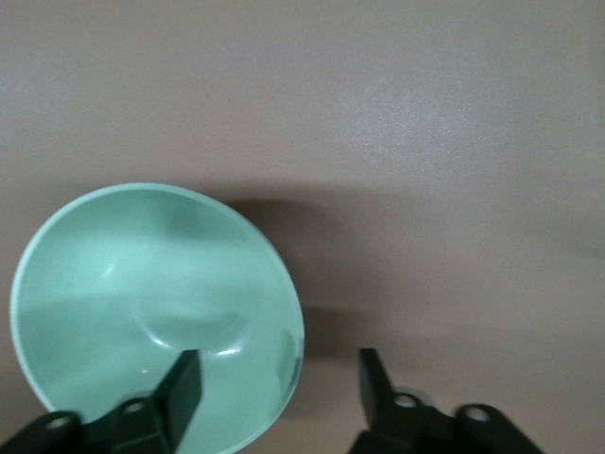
The image puts the point at (468, 273) at a depth of 7.9 in.
The camera sees the point at (450, 366) at a depth of 8.3 in.
The point at (62, 62) and the point at (104, 326) sit about 5.8 in from each other.
Seen from the camera, the point at (104, 326) lies at a depth of 8.1 in.
